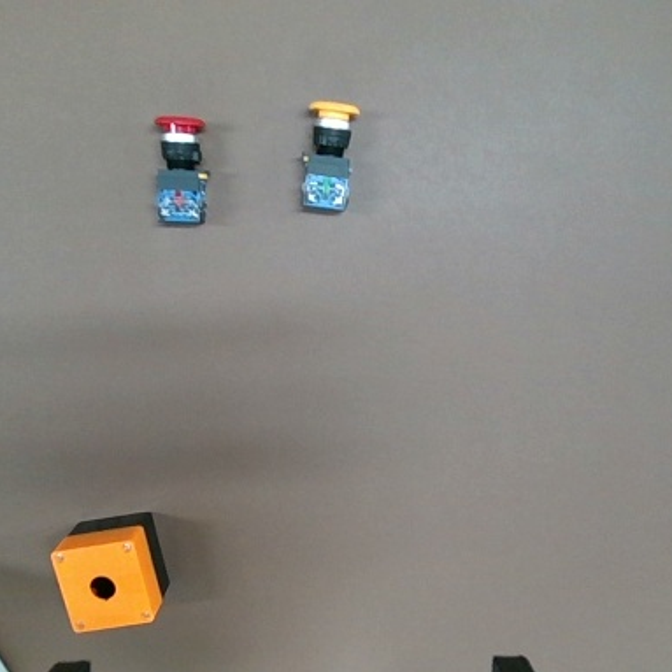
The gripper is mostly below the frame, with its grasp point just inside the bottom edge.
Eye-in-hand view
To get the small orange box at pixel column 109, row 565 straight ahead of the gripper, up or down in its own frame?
down
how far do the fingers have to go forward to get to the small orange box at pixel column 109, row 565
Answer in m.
about 0.39 metres
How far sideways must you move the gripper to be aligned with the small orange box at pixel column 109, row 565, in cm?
left by 18 centimetres
